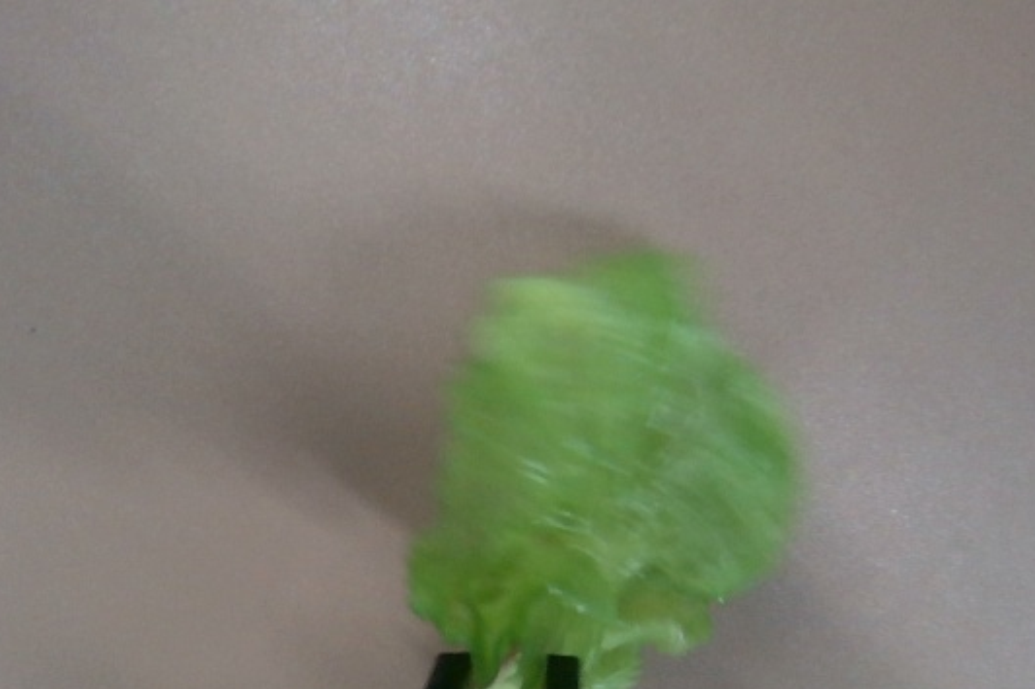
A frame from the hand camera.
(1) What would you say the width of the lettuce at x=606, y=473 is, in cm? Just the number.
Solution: 10.6
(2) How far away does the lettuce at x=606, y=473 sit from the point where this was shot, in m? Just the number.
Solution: 0.175
